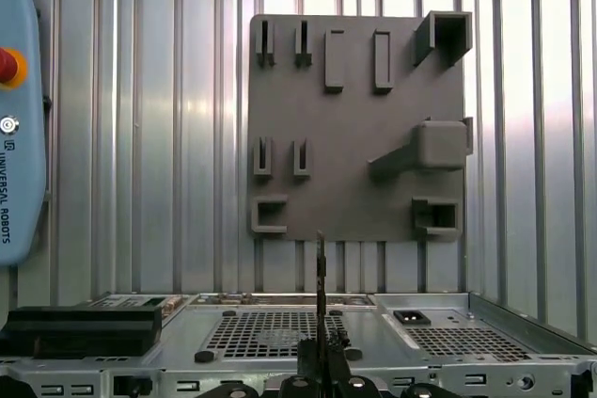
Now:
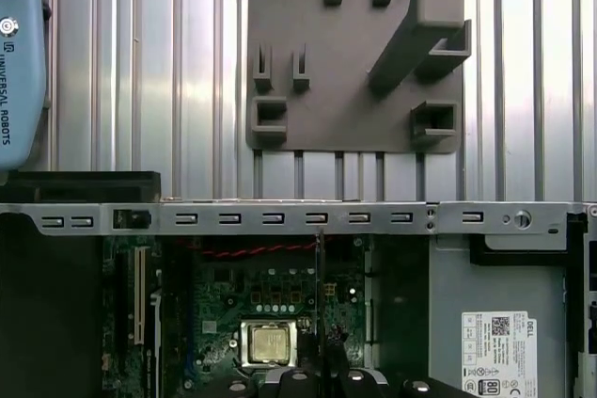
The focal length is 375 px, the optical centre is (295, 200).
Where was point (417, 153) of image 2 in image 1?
[419, 241]
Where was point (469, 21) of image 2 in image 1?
[471, 118]
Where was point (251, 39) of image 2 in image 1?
[251, 128]
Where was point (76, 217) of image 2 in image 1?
[76, 385]
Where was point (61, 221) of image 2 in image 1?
[61, 389]
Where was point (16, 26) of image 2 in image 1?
[17, 123]
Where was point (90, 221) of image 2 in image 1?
[90, 389]
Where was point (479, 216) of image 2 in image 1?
[482, 379]
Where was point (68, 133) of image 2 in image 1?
[68, 222]
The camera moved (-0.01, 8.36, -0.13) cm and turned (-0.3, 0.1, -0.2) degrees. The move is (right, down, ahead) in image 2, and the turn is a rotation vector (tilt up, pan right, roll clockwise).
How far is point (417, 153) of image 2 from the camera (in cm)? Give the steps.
Match in image 1: (419, 241)
Lens distortion: small
Corrected for the turn = (419, 241) rotated by (0.3, -0.1, 0.2) degrees = (418, 239)
Disparity in y = 239 - 153 = 86 px
Pixels from centre = 239 - 200 = 39 px
Depth = (focal length * move down - pixels from centre * move ahead) / disparity = (375 * 8.36 - 39 * (-0.13)) / 86 = (3135 - (-5.07)) / 86 = 3140.07 / 86 = 36.5 cm
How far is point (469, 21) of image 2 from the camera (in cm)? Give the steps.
Match in image 1: (471, 118)
Lens distortion: small
Corrected for the turn = (471, 118) rotated by (0.3, -0.1, 0.2) degrees = (471, 117)
Disparity in y = 117 - 21 = 96 px
Pixels from centre = 117 - 200 = -83 px
Depth = (focal length * move down - pixels from centre * move ahead) / disparity = (375 * 8.36 - (-83) * (-0.13)) / 96 = (3135 - 10.79) / 96 = 3124.21 / 96 = 32.5 cm
